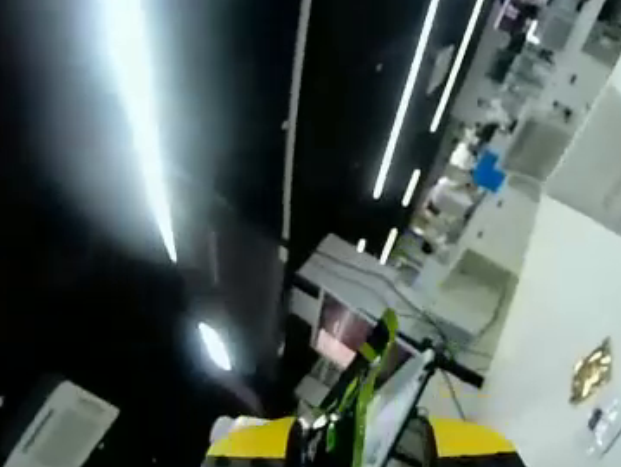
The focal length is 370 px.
range to point [92, 161]: 2.01m
point-to-point distance point [277, 194]–point [474, 59]: 3.45m
point [116, 251] compared to point [474, 59], nearer: point [116, 251]
